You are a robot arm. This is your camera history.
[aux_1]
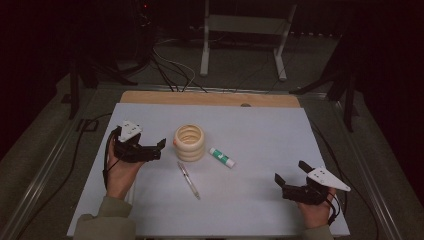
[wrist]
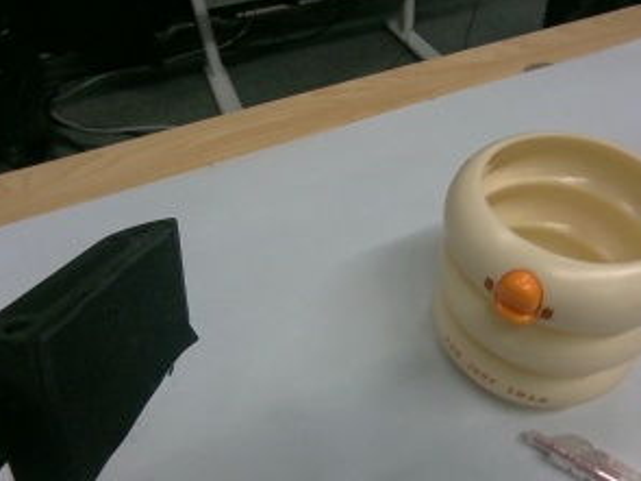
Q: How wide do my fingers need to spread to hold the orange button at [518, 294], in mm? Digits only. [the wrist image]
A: 17
